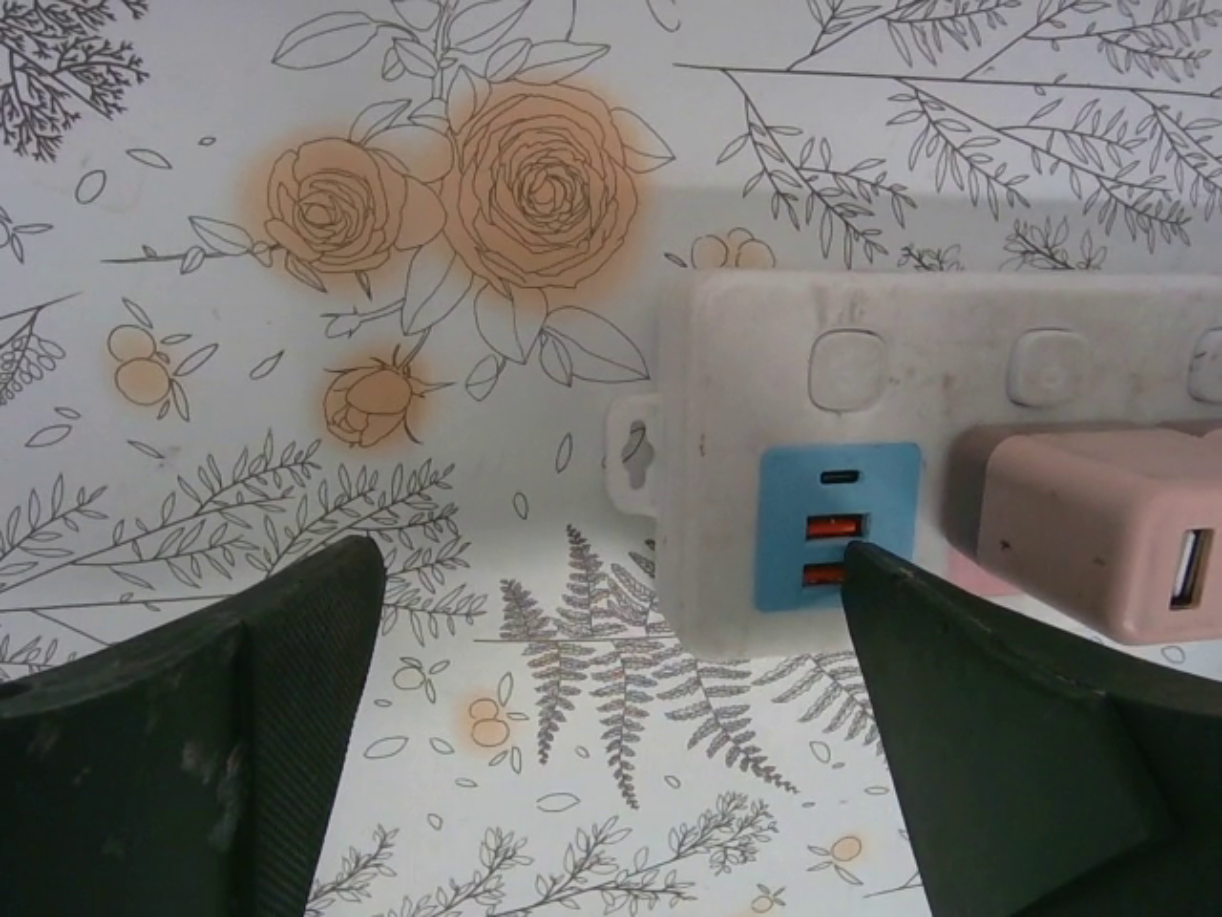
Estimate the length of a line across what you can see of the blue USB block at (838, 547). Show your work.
Physical size ≈ 3.4 cm
Endpoints: (838, 446), (838, 606)
Apparent size = 606 - 446 = 160 px
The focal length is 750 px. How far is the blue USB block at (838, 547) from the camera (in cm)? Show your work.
Depth = focal length · physical size / apparent size = 750 · 3.4 / 160 = 15.9 cm
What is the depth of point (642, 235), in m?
0.160
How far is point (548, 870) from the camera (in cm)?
19.3
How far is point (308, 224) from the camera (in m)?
0.149
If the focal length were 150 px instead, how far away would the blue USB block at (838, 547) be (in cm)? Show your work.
Depth = focal length · physical size / apparent size = 150 · 3.4 / 160 = 3.2 cm
